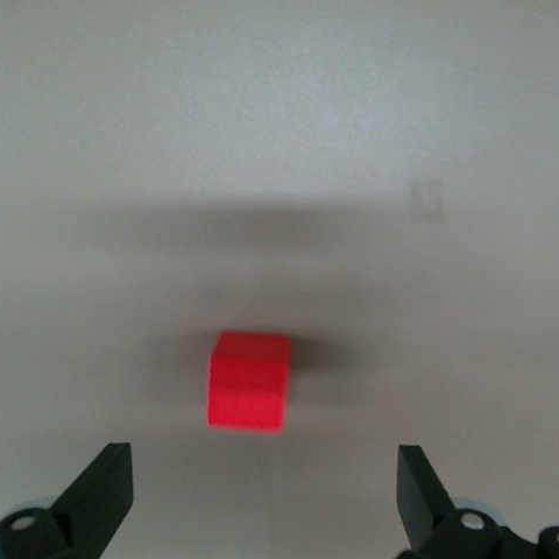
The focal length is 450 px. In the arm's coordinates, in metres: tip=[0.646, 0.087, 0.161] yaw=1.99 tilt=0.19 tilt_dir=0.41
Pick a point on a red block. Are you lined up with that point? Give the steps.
Red block: pixel (248, 363)
Where the gripper would land: (280, 308)
Offset right in the image ≈ -0.019 m
Offset up in the image ≈ -0.019 m
Image right, in the arm's axes = (cos(yaw), sin(yaw)) = (cos(1.99), sin(1.99)) = (-0.407, 0.913)
Image up, in the arm's axes = (-sin(yaw), cos(yaw)) = (-0.913, -0.407)
Move = offset right × image right + offset up × image up = -0.019 × (-0.407, 0.913) + (-0.019) × (-0.913, -0.407) = (0.025, -0.010) m
New position = tip + move = (0.646, 0.087) + (0.025, -0.010) = (0.671, 0.077) m
Length of the move = √(0.025² + (-0.010)²) = 0.027 m
Lined up (within 0.02 m)? 0.027 ≥ 0.02, so no
